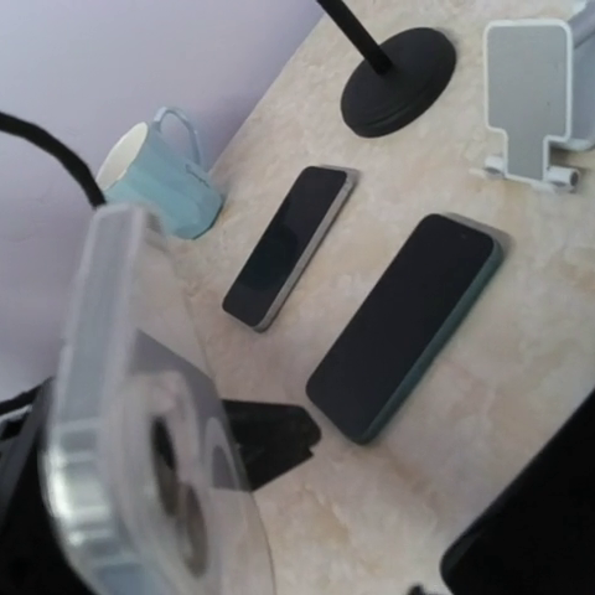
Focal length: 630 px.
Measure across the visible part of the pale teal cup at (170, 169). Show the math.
True size: about 12.1 cm
Edge pixels: (118, 142), (222, 197)
Apparent size = sqrt((222 - 118)^2 + (197 - 142)^2) = 118 px
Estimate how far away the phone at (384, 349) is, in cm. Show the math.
True size: about 14.5 cm
Edge pixels: (333, 422), (471, 227)
Apparent size = sqrt((471 - 333)^2 + (422 - 227)^2) = 239 px
Distance from the camera = focal length * true size / apparent size = 630 * 14.5 / 239 = 38.2 cm
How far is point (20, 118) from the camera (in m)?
0.65
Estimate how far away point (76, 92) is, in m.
0.67
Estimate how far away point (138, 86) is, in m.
0.69
